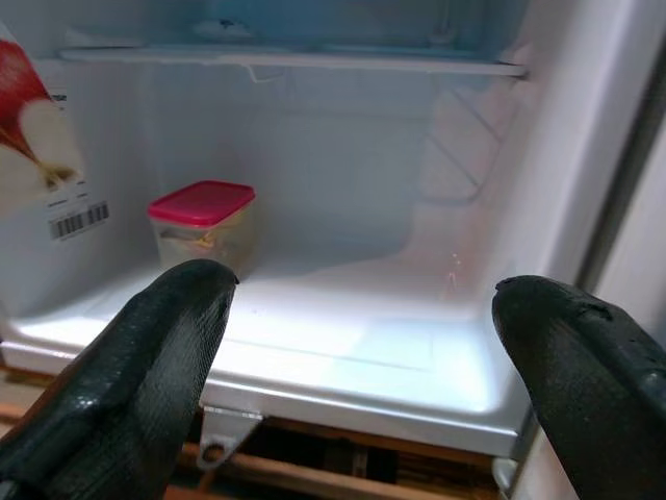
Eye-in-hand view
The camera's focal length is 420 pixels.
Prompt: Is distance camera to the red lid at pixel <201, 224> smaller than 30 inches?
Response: Yes

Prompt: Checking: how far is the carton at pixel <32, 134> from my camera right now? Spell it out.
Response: Eleven inches

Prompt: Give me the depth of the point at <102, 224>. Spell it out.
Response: Fourteen inches

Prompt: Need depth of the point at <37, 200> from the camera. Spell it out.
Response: Twelve inches

